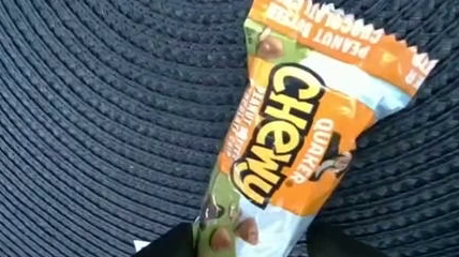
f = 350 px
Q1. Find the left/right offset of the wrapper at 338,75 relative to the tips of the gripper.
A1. right: 0.6in

